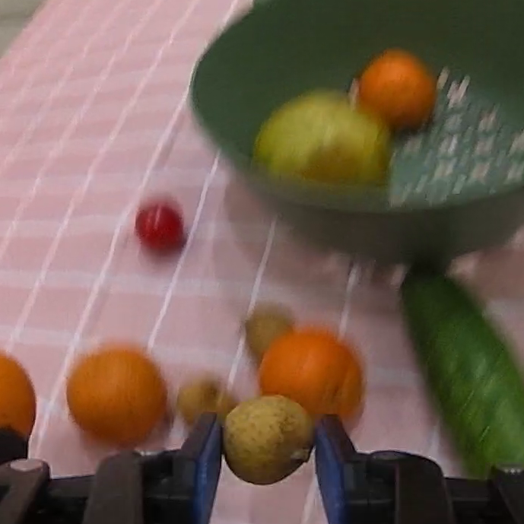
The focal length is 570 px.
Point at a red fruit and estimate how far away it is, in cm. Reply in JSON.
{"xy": [159, 224], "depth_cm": 29.8}
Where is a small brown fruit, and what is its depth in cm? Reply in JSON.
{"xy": [265, 437], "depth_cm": 13.2}
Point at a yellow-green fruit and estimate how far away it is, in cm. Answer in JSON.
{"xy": [325, 139], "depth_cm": 25.0}
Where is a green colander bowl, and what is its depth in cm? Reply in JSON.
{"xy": [454, 223], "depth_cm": 20.7}
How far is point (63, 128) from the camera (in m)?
0.411
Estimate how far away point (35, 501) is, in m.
0.079
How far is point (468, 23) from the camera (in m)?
0.292
